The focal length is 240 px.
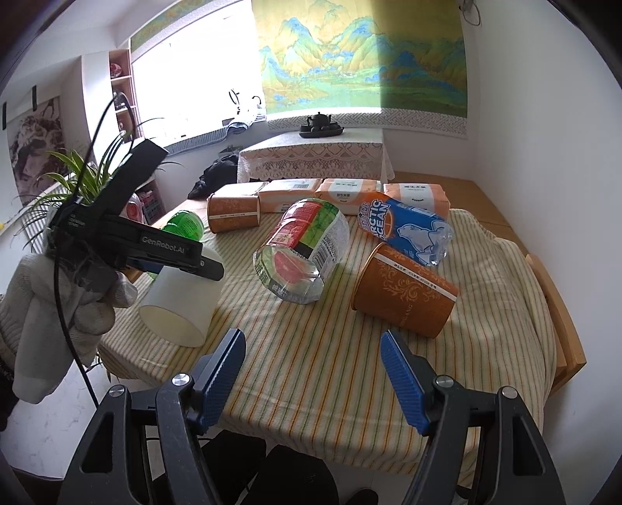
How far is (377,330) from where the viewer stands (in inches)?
9.01

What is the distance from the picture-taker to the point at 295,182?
0.459 metres

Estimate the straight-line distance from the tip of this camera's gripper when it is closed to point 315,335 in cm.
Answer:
10.7

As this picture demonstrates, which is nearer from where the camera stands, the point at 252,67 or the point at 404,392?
the point at 404,392

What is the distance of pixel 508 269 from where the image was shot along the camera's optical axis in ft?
0.888

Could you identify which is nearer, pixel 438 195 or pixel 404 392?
pixel 404 392

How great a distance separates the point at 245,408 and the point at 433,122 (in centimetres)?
182.6

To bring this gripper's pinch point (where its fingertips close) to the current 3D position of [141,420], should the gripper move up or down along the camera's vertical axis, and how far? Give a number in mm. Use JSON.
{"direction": "down", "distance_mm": 19}

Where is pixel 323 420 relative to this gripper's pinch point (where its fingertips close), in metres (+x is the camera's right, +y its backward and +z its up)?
(0.007, -0.035, -0.083)

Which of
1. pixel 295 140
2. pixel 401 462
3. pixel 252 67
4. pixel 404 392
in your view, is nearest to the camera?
pixel 404 392

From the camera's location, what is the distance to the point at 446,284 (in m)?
0.191

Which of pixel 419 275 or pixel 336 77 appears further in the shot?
pixel 336 77

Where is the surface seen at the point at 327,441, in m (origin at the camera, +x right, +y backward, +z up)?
(0.011, -0.151, -0.132)

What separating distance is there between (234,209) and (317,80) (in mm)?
1545

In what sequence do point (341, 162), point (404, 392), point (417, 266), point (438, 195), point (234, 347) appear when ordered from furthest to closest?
point (341, 162), point (438, 195), point (417, 266), point (234, 347), point (404, 392)

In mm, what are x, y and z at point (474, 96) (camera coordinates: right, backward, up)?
(1110, -1033, 1194)

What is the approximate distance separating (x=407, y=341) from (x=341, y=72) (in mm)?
1752

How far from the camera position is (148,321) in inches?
7.62

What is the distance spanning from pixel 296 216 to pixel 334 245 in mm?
52

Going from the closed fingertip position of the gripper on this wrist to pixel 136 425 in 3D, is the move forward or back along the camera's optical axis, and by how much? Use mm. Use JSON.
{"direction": "back", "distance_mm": 72}

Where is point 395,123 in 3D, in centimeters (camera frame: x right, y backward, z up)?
(57.3, -137.9, 101.7)

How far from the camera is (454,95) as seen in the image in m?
1.097

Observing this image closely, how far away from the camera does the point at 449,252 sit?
30.4cm

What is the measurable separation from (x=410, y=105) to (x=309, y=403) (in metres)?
1.773

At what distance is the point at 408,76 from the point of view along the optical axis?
1.120 metres

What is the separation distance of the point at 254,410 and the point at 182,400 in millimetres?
133

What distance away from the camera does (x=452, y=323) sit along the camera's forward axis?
0.709 ft
